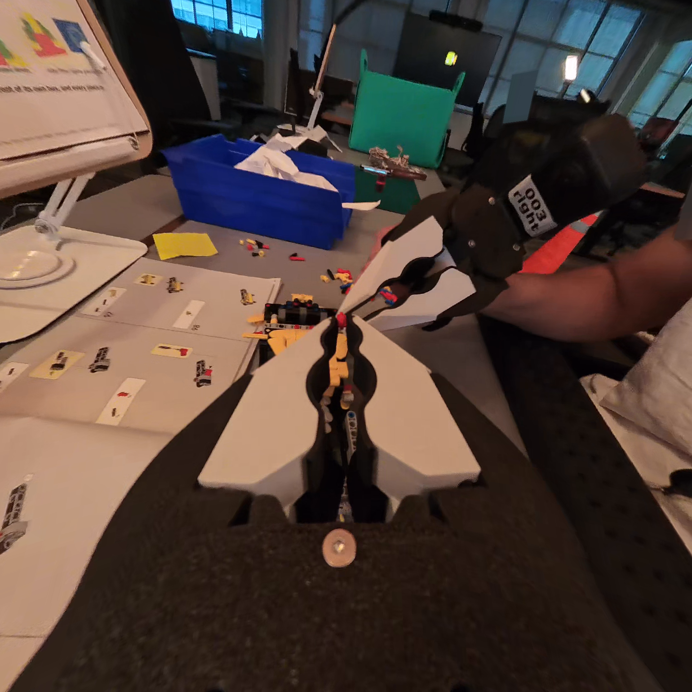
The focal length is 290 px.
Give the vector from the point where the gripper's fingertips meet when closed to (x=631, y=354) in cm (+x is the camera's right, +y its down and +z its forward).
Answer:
(44.7, 2.8, 30.2)

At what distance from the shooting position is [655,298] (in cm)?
33.3

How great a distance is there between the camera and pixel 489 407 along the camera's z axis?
1.034ft

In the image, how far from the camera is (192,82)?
120.7cm

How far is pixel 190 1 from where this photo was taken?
453.2cm

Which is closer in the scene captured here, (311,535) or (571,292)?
(311,535)

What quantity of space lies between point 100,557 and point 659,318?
510 mm

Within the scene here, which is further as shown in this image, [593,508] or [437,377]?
[593,508]

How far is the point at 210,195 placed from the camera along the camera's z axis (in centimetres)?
47.6

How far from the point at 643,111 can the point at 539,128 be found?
634.3cm

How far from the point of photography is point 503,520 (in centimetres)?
5.7

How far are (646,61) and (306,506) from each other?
8067 mm

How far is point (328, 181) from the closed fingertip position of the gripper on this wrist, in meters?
0.577

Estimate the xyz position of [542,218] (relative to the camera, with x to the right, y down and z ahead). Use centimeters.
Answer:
(13.6, -8.8, 20.1)

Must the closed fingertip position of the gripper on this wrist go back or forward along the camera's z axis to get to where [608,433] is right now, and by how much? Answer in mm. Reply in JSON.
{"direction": "forward", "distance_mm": 138}

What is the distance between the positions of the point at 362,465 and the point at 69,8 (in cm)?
51.7

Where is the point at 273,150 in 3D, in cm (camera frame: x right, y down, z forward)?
(-14.4, -38.8, 57.7)

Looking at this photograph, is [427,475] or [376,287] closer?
[427,475]

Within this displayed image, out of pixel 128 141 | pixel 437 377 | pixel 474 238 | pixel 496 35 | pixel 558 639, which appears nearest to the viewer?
pixel 558 639

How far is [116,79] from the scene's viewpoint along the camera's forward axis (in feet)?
1.086

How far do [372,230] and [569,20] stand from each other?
751.4 cm

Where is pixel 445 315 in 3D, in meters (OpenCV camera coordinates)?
(0.070, -0.022, 0.205)

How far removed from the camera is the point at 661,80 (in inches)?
180.47

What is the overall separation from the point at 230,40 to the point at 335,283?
6887 mm

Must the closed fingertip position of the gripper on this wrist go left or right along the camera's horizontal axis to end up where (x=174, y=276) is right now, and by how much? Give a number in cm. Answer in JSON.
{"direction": "left", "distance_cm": 22.6}

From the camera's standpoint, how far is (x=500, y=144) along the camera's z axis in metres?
1.223

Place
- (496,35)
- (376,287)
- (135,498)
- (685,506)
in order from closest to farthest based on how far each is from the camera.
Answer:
1. (135,498)
2. (376,287)
3. (685,506)
4. (496,35)
